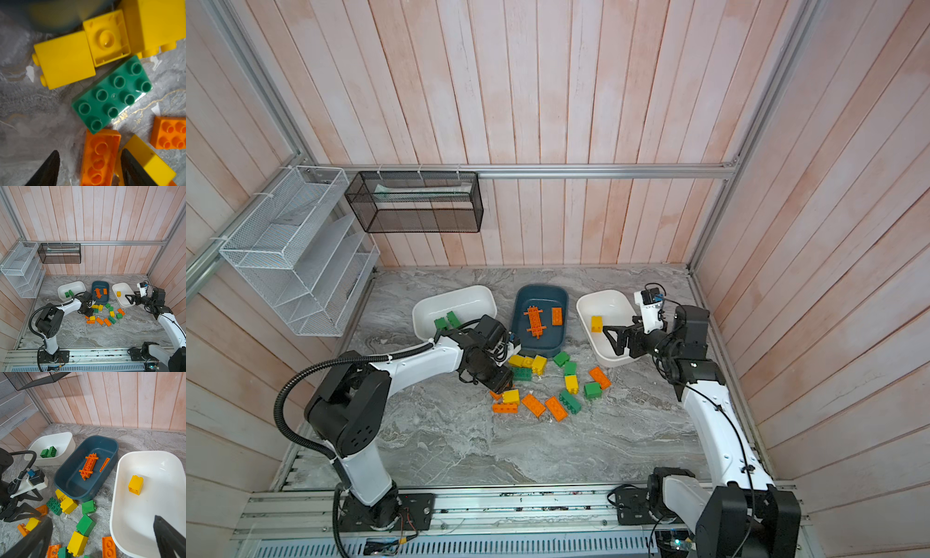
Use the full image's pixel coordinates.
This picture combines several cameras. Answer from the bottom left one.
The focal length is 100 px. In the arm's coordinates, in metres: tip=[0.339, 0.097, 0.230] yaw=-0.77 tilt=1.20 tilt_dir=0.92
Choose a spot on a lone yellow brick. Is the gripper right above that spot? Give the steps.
Lone yellow brick: at (136, 484)
Going straight down, the gripper lands at: (123, 542)
Offset right in the picture ~ 0.051 m
Offset up in the picture ~ 0.127 m
Picture right, in the arm's axes = (cos(yaw), sin(yaw)) = (cos(-0.77), sin(-0.77)) = (0.718, -0.696)
Picture up, in the arm's axes = (-sin(yaw), cos(yaw)) = (0.696, 0.718)
Move = offset right * picture right + offset up * picture up = 0.051 * (0.718, -0.696) + 0.127 * (0.696, 0.718) = (0.125, 0.056) m
Target = tip + move = (0.339, 0.097) + (0.125, 0.056) = (0.464, 0.153) m
Distance to move = sqrt(0.125**2 + 0.056**2) = 0.137 m
Lined up (within 0.02 m)? 0.137 >= 0.02, so no
